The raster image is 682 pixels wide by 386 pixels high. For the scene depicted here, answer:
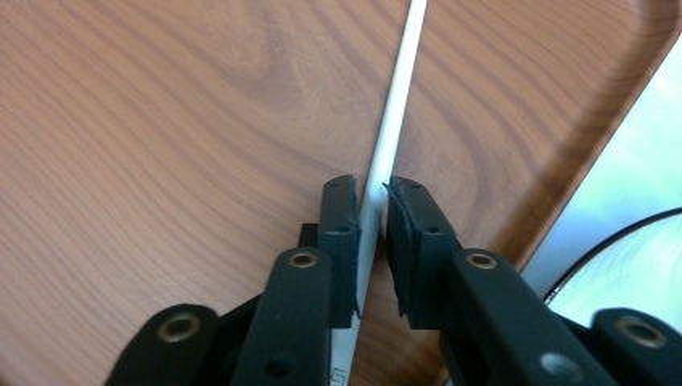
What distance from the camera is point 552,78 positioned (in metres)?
0.132

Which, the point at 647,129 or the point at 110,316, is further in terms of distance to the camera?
the point at 647,129

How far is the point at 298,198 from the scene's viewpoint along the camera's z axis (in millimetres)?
112

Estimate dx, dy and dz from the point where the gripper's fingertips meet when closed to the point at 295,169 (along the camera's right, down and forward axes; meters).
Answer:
(-0.023, -0.014, 0.001)

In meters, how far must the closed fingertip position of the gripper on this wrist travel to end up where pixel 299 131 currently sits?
0.035

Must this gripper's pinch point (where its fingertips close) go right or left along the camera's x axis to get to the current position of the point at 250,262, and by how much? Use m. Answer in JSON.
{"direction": "left", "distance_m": 0.036}

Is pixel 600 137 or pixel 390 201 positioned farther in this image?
pixel 600 137

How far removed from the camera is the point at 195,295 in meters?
0.102

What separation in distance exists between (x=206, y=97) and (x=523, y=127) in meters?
0.111

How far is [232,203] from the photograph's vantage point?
109 millimetres

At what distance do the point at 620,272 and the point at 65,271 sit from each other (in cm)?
16.3

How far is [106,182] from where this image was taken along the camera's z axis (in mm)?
105

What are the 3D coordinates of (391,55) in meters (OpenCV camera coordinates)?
(0.018, -0.049, 0.126)

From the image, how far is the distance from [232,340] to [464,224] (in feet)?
0.273

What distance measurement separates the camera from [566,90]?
0.433 feet

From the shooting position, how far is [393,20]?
0.129 m

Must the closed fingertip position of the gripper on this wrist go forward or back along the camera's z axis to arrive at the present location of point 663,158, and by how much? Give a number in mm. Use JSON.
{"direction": "forward", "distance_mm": 21}

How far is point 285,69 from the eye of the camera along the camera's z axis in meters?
0.120

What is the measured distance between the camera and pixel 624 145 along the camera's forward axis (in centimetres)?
13.2

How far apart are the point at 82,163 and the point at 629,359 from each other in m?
0.137

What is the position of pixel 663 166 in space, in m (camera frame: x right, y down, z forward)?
(0.124, -0.010, 0.133)

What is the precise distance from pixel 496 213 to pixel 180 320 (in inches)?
3.99

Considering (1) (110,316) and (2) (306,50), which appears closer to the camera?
(1) (110,316)

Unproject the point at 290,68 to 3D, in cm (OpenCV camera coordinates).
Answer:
(-1.7, -4.3, 12.0)

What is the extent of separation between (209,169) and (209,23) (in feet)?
0.171
